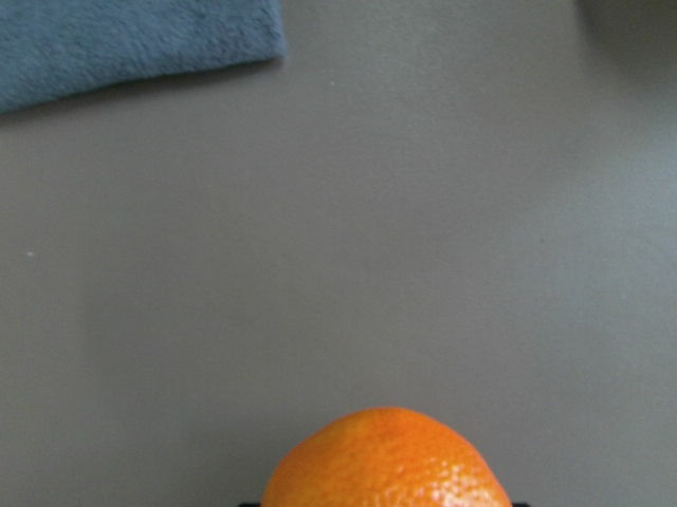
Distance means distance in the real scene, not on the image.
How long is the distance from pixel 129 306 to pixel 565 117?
7.01 inches

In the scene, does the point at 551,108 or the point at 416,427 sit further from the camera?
the point at 551,108

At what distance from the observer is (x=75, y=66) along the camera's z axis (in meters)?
0.17

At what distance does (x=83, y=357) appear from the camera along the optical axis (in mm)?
179

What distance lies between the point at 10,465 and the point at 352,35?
0.667ft

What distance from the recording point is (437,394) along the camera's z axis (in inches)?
7.03

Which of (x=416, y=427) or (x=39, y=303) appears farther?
(x=39, y=303)

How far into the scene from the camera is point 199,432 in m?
0.18

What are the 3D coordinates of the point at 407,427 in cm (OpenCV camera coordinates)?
(1.9, 4.9, 13.7)

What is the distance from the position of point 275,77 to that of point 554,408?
0.528ft

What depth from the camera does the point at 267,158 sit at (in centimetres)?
18.4

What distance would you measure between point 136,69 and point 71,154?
0.04 m

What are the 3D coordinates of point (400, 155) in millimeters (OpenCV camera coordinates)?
(23, -36, 184)

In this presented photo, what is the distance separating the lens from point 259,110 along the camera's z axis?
18.5 cm

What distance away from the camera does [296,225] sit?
18.2 cm

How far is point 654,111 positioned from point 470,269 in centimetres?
9.4

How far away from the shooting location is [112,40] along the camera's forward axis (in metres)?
0.17

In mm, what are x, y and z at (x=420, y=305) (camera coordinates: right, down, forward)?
(30, 20, 181)

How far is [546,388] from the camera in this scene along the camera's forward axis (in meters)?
0.18

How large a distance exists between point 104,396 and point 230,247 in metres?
0.07

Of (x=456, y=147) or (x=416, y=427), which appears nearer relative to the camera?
(x=416, y=427)
